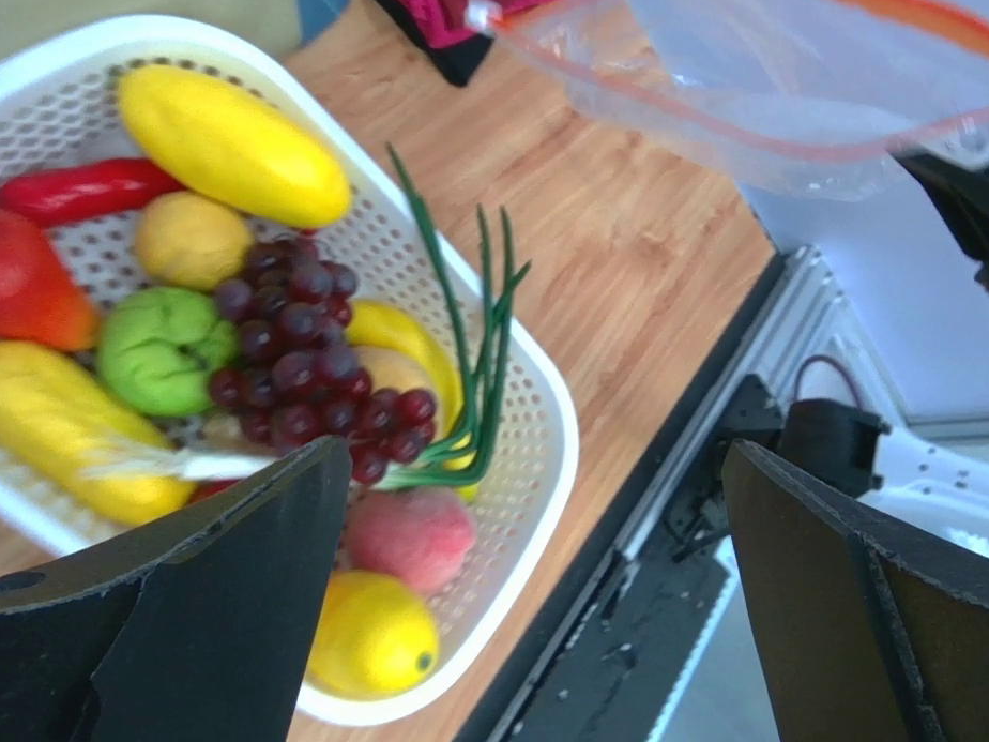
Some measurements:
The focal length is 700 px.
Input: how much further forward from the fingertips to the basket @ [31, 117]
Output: 20.2 cm
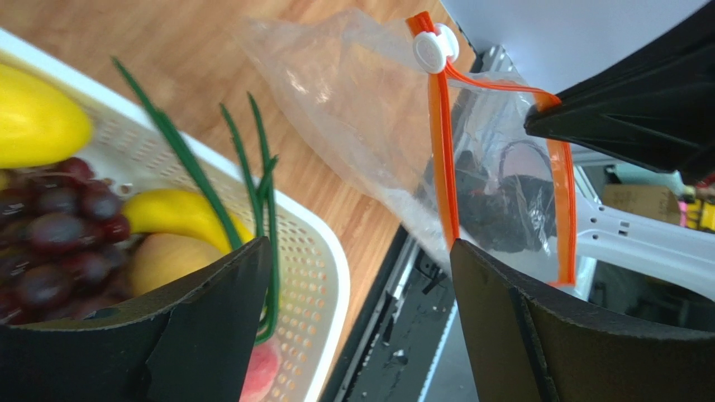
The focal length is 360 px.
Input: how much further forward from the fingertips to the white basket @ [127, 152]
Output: 11.2 cm
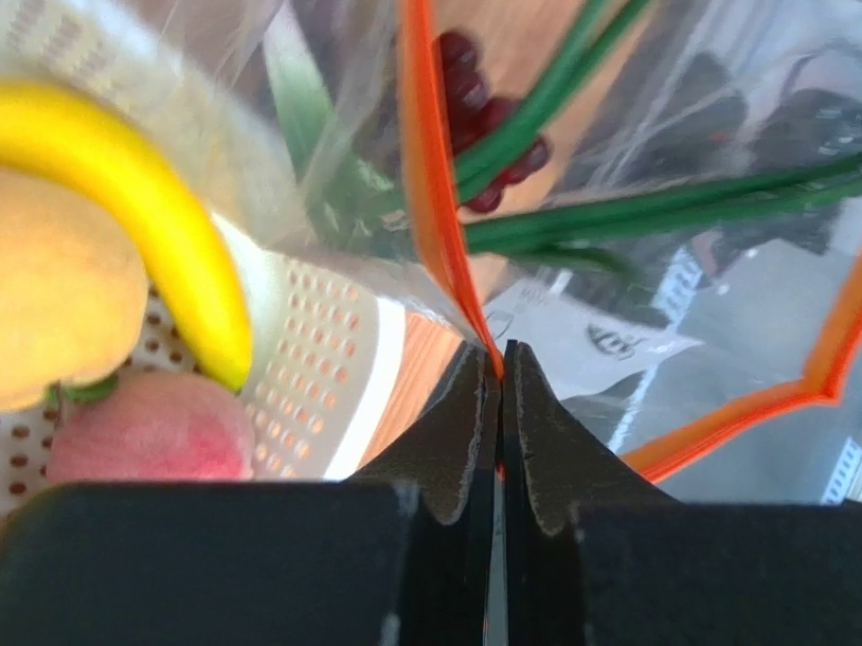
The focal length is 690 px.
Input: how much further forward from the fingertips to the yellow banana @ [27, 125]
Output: 11.3 cm
